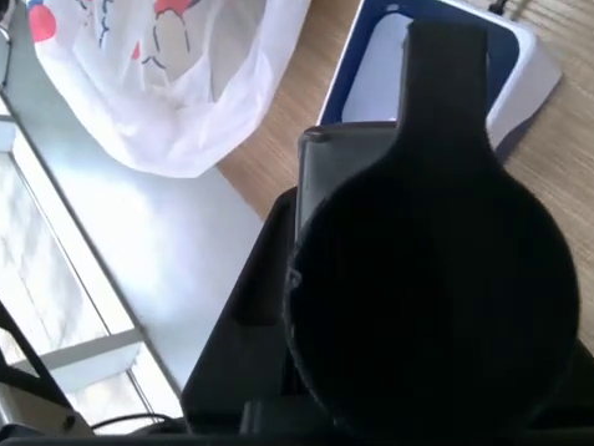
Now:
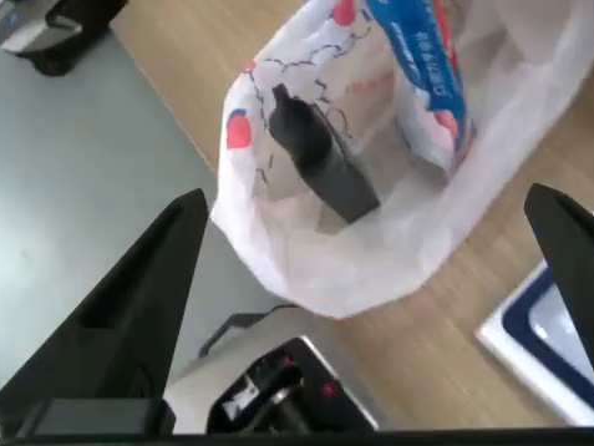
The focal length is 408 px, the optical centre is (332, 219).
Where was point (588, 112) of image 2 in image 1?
out of view
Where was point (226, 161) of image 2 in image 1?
[53, 53]
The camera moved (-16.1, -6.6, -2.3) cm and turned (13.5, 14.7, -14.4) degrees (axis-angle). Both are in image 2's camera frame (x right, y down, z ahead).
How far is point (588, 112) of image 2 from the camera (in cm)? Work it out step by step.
Match in image 1: out of view, so can't triangulate
Depth ~ 30.8 cm
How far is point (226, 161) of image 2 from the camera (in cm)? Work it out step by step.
Match in image 1: (53, 53)
Lens distortion: small
Without the rotation = (53, 53) rotated by (-13.5, -14.7, 14.4) degrees = (-47, 49)
Parallax in x = -47 - 226 = -273 px
Pixels from centre = -47 - 332 = -379 px
Depth = (focal length * move right - pixels from centre * move ahead) / parallax = (408 * (-16.1) - (-379) * (-2.3)) / (-273) = (-6568.8 - 871.7) / (-273) = -7440.5 / (-273) = 27.3 cm
